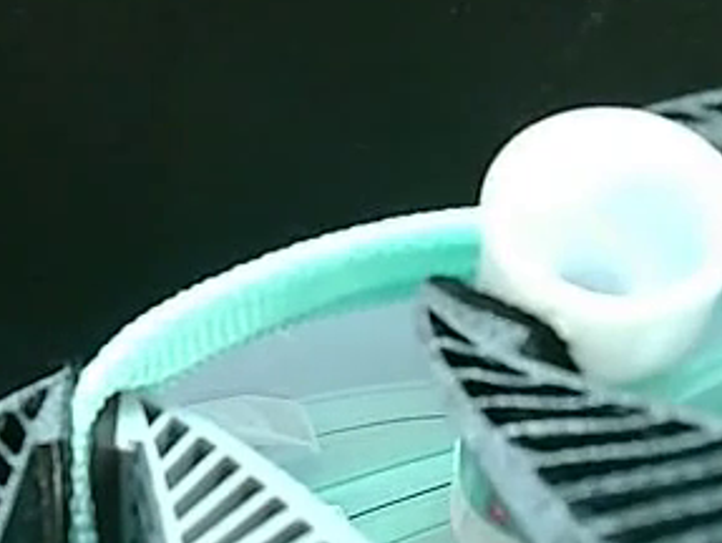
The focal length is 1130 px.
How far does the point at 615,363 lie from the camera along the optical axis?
0.15 meters

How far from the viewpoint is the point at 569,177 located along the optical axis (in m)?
0.15

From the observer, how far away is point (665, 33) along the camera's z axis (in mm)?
383

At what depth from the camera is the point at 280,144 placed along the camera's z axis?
14.64 inches

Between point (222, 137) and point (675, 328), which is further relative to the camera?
point (222, 137)

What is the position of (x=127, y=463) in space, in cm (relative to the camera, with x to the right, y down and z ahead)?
(-2.8, 2.3, 13.4)

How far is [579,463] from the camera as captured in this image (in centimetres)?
12.2

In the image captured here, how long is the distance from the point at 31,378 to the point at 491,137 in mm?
164

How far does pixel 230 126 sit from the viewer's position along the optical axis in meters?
0.38

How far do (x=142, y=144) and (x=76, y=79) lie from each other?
1.46 inches

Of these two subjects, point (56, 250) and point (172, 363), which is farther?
point (56, 250)

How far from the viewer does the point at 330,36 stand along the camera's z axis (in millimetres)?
388

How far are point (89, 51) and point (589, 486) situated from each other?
1.021 feet

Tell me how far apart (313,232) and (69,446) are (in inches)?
8.72

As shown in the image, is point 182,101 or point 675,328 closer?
point 675,328

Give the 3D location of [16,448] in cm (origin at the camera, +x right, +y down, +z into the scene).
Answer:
(-4.2, 2.2, 13.4)

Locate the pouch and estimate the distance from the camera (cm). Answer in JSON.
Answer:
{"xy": [240, 290], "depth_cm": 16.4}

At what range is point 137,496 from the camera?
128 mm
